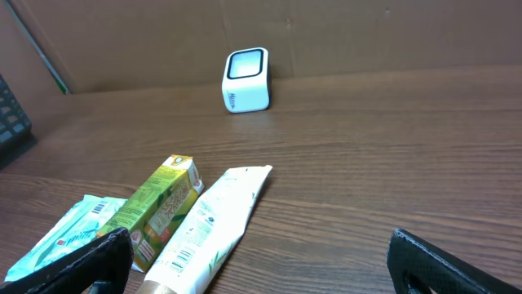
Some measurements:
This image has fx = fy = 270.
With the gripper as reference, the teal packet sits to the left.
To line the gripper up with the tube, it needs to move 5.2 cm left.
